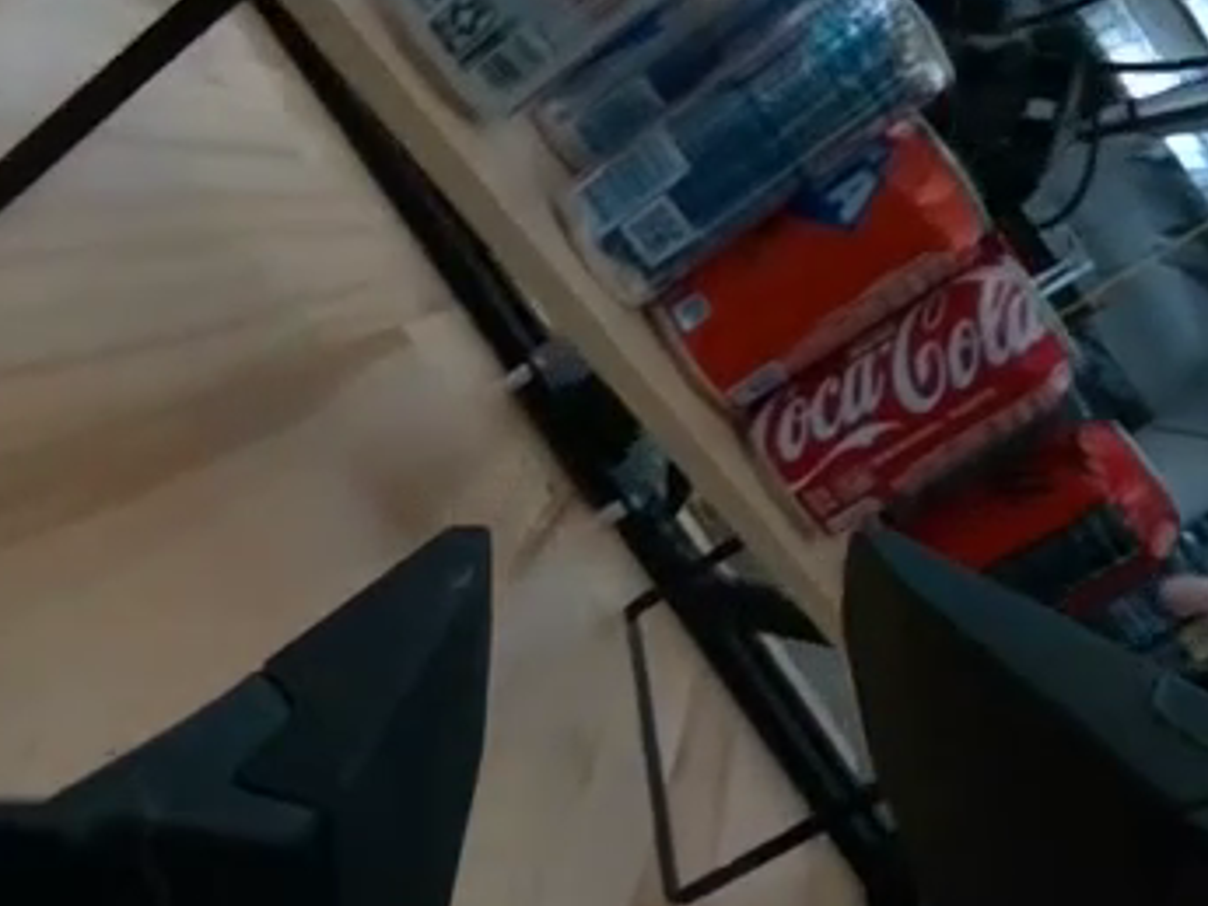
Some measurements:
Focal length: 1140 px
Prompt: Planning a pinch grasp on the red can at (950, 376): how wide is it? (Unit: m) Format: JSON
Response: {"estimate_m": 0.059}

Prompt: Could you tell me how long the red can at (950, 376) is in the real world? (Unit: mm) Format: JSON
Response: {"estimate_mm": 116}

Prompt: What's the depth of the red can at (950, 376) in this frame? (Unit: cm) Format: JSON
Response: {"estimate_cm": 41.7}

